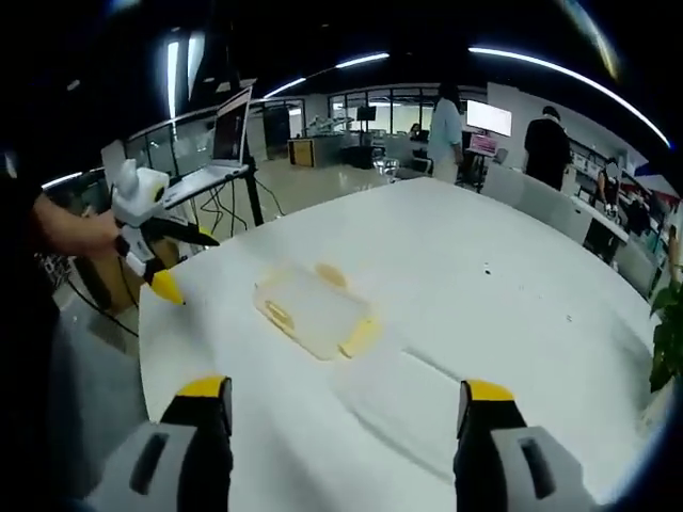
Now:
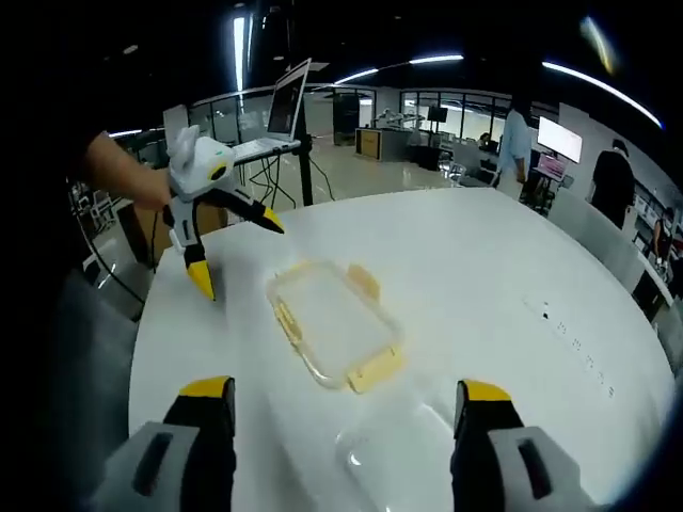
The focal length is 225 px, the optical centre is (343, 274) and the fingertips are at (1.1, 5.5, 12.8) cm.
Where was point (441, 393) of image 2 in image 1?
[417, 344]
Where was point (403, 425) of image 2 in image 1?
[391, 371]
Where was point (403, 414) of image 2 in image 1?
[389, 363]
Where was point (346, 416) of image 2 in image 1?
[343, 377]
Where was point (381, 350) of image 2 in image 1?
[360, 322]
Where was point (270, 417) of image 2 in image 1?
[274, 408]
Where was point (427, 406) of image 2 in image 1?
[406, 354]
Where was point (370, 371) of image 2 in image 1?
[355, 338]
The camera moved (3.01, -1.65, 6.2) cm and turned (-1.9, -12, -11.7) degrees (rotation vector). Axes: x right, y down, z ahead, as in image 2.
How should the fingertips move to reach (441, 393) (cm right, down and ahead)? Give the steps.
Match in image 1: (417, 344)
Lens distortion: too large to triangulate
Estimated depth ≈ 18.8 cm
Right of the camera ≈ 9.8 cm
Down from the camera ≈ 11.9 cm
Offset = (right, down, depth) - fingertips = (9.8, 11.9, 18.8) - (1.1, 5.5, 12.8) = (8.7, 6.4, 6.0) cm
Would the fingertips close on that exact spot? no
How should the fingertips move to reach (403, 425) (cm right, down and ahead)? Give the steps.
Match in image 1: (391, 371)
Lens distortion: too large to triangulate
Estimated depth ≈ 16.6 cm
Right of the camera ≈ 5.5 cm
Down from the camera ≈ 13.7 cm
Offset = (right, down, depth) - fingertips = (5.5, 13.7, 16.6) - (1.1, 5.5, 12.8) = (4.4, 8.2, 3.8) cm
Would the fingertips close on that exact spot? no
